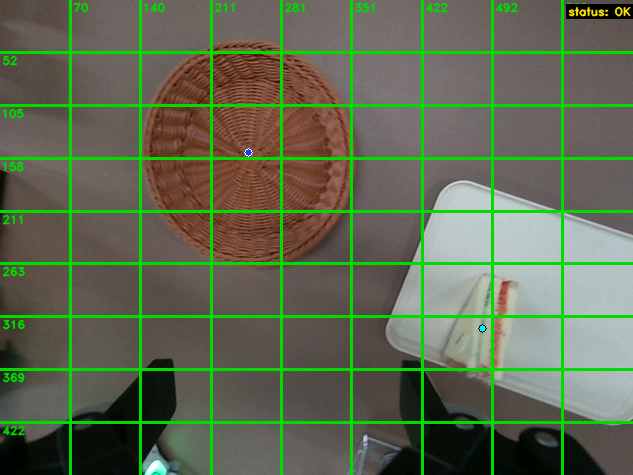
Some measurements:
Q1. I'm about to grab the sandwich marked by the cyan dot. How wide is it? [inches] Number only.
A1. 2.9

